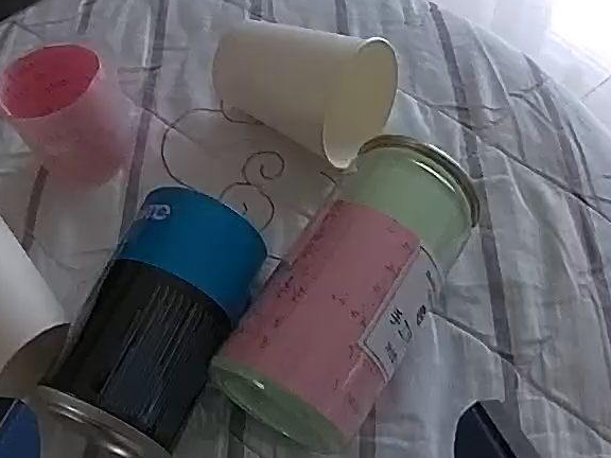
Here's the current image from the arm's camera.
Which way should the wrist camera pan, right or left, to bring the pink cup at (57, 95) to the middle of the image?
left
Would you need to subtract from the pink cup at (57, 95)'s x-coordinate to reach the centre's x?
no
